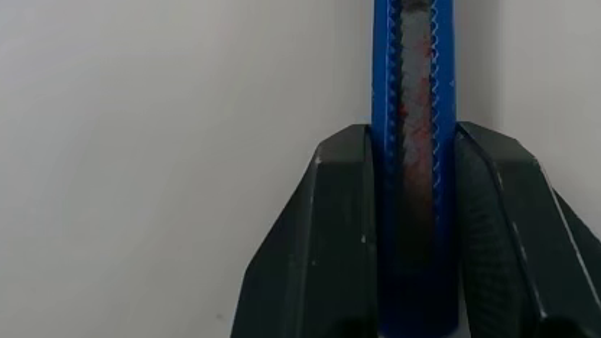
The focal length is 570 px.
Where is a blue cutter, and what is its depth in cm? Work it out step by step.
Location: (415, 36)
Endpoints: (373, 71), (454, 70)
Apparent size = sqrt((454 - 373)**2 + (71 - 70)**2) = 81 px
True size ~ 1.3 cm
Depth = focal length * true size / apparent size = 570 * 1.3 / 81 = 9.1 cm
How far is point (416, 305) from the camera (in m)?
0.081
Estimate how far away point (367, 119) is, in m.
0.108
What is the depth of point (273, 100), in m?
0.112
